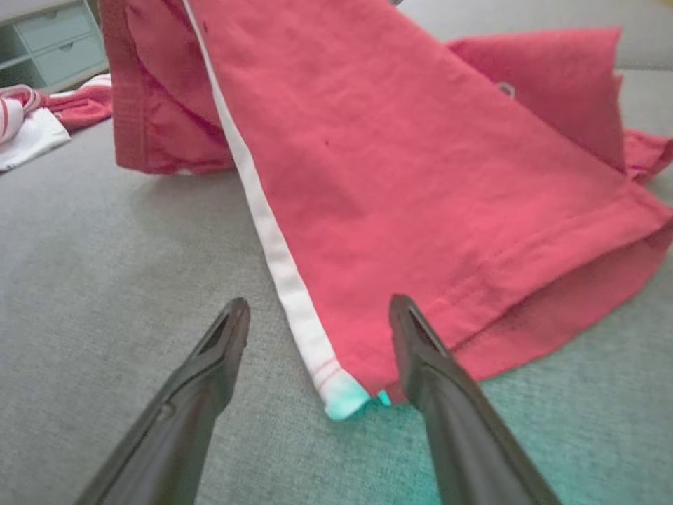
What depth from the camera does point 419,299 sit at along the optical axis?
13.2cm

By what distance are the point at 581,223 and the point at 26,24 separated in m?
2.450

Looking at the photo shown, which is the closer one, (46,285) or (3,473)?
(3,473)

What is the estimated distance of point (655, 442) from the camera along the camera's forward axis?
3.89 inches

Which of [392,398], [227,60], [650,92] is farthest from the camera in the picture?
[650,92]

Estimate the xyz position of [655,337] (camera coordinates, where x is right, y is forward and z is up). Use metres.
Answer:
(0.109, 0.119, -0.029)

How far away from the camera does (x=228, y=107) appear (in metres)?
0.167

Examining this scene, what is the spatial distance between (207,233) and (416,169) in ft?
0.378

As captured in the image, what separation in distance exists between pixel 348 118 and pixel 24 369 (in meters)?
0.197

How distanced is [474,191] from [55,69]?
2.427m

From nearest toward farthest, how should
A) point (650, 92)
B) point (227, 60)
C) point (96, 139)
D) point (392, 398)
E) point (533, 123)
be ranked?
point (392, 398) → point (533, 123) → point (227, 60) → point (650, 92) → point (96, 139)

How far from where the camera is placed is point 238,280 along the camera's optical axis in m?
0.164

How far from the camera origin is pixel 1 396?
0.474 feet

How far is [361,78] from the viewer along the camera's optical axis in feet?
0.561

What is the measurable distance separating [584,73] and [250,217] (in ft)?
0.521

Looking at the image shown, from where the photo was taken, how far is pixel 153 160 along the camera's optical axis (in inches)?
8.82

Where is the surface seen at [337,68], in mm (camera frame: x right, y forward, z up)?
(0, 174, 89)

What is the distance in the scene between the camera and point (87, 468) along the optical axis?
0.118 meters

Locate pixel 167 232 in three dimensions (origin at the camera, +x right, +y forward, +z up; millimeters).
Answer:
(-100, 199, 12)

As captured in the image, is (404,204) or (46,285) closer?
(404,204)

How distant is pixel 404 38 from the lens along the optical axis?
0.168m

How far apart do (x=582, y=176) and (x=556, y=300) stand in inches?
2.05

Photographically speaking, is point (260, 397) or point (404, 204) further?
point (404, 204)
